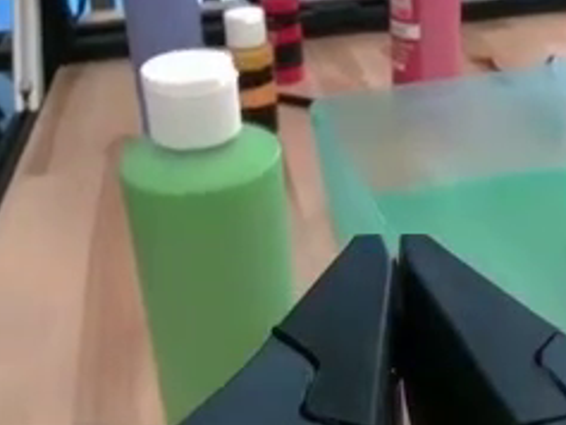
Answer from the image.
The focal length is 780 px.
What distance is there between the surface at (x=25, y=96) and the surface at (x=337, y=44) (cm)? 28.9 cm.
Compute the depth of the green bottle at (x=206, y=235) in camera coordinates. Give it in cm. 22.9 cm.
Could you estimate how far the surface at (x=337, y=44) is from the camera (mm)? 743 mm.
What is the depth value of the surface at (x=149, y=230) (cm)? 23.2 cm.
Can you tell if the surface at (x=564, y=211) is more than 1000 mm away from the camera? No.
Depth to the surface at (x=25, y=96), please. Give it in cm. 65.8 cm.
